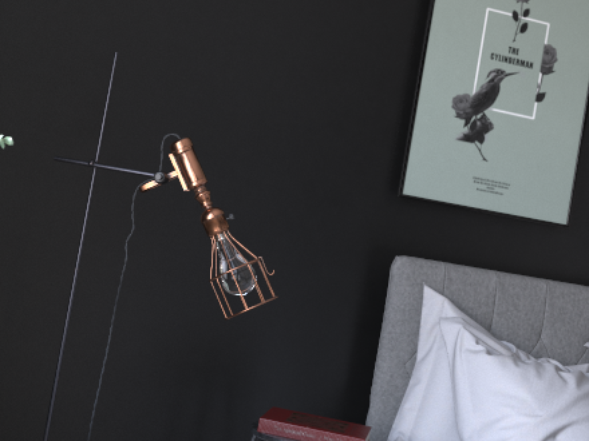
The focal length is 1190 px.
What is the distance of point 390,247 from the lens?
4.68m

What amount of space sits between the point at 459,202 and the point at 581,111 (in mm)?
672

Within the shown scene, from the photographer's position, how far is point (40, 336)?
420 centimetres

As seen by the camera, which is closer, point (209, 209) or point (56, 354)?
point (209, 209)

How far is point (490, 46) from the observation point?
15.5 ft

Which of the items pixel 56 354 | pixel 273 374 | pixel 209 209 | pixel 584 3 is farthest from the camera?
pixel 584 3

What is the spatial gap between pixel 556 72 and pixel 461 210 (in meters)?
0.69

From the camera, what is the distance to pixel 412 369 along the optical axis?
456cm

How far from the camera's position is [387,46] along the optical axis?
4620 millimetres

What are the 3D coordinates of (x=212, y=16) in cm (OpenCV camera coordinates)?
(-30, -76, 435)

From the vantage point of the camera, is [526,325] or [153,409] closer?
[153,409]

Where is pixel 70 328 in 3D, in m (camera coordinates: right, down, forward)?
(-0.80, 0.38, 4.24)

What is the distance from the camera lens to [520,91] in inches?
189

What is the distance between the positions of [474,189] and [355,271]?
59 centimetres

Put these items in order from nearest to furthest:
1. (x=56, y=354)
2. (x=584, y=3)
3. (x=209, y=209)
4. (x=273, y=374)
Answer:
(x=209, y=209)
(x=56, y=354)
(x=273, y=374)
(x=584, y=3)

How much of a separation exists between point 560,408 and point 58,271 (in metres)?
1.81

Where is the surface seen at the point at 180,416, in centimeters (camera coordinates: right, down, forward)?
(-42, 72, 441)

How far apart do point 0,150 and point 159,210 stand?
2.02 feet

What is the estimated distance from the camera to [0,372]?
416 centimetres

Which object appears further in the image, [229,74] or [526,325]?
[526,325]

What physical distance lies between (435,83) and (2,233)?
5.77 feet

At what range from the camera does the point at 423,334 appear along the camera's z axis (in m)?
4.50

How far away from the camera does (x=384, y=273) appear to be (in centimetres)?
468
